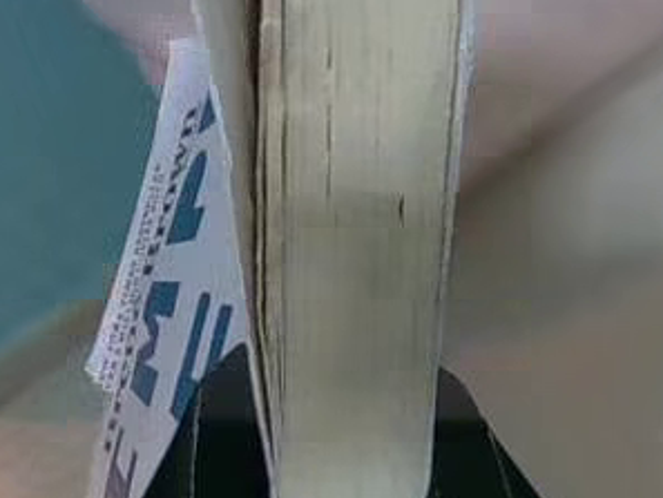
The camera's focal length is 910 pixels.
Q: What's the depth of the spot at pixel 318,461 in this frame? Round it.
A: 7 centimeters
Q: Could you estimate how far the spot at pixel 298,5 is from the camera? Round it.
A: 7 centimeters
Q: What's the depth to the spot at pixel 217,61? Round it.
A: 7 centimeters
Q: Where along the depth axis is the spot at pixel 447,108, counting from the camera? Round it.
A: 7 centimeters
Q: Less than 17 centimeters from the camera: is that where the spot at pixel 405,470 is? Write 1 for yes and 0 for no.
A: 1
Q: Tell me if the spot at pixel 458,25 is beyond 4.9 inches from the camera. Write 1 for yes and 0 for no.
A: 0
